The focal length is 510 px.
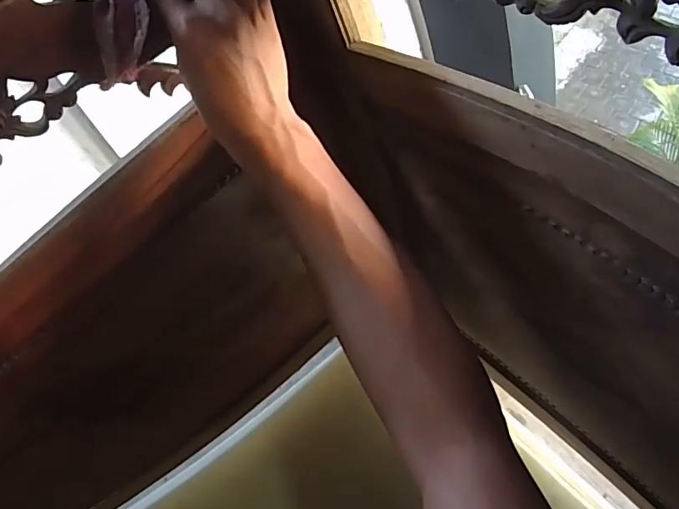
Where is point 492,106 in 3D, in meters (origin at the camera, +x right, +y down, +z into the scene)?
(0.110, -0.094, 0.331)

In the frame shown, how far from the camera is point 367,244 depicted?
0.322m

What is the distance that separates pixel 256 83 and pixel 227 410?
20.96 inches

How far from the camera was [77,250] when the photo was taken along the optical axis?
42.2 cm

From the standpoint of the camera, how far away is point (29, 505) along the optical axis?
545mm

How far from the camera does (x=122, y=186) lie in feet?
1.380

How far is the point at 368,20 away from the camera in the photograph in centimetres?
54.9

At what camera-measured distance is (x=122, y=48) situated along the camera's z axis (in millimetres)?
309

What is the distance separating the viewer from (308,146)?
0.340 metres

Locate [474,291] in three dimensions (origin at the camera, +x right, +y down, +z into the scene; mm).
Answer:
(152, 43, 555)

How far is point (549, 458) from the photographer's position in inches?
26.65

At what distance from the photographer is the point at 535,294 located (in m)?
0.451

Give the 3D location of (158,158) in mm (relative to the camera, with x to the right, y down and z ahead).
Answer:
(-162, -86, 434)
